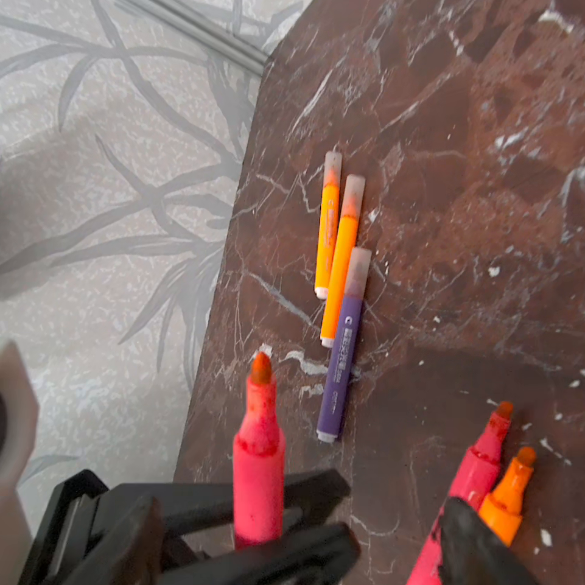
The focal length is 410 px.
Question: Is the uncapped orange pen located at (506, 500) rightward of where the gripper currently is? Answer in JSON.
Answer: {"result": true}

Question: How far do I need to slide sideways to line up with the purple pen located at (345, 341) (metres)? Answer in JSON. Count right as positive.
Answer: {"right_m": 0.040}

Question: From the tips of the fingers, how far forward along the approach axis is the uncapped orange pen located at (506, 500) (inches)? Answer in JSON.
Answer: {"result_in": 2.1}

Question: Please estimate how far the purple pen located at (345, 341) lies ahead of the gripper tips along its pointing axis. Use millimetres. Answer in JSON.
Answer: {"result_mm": 184}

